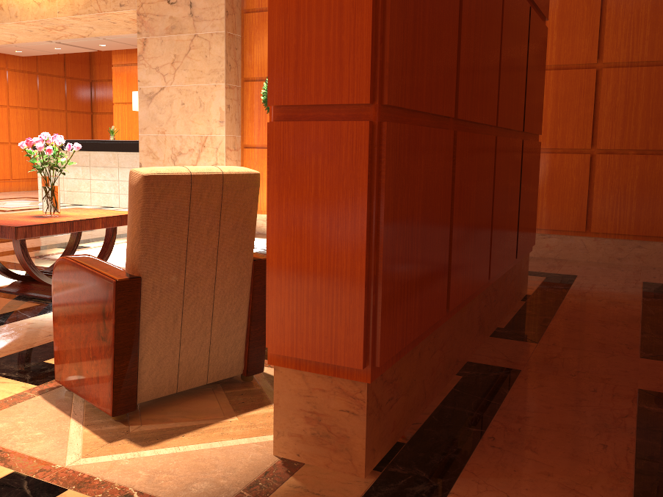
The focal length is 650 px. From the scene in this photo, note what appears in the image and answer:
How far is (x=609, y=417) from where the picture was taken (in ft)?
8.62

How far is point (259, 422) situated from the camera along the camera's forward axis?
2.49 m

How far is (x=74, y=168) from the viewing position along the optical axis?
11.4 meters

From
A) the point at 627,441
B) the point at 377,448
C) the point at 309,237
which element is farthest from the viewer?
the point at 627,441

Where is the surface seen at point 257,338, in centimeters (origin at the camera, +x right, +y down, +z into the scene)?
(-32, 39, 285)

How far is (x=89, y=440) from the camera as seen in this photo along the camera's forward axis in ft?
7.56

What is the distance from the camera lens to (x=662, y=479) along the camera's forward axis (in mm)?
2142

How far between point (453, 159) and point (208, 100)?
5.58 metres

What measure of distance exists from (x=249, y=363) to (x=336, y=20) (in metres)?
1.56

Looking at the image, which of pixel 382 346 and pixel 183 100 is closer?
pixel 382 346

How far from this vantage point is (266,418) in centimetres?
254

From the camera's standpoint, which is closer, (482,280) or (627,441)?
(627,441)

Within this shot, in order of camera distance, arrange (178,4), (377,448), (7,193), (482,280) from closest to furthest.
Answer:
(377,448) → (482,280) → (178,4) → (7,193)

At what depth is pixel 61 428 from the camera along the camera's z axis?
240 cm

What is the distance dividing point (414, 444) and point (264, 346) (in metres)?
0.85

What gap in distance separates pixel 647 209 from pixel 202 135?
4.91 metres

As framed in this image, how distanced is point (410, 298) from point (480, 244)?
41.1 inches

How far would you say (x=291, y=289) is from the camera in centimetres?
207

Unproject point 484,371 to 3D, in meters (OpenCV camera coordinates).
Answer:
(0.73, 0.59, 3.13)

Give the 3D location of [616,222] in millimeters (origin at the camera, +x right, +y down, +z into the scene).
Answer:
(2713, -253, 6252)

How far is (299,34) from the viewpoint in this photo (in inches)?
76.7

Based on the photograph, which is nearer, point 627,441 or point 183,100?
point 627,441

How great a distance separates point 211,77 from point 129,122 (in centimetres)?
666
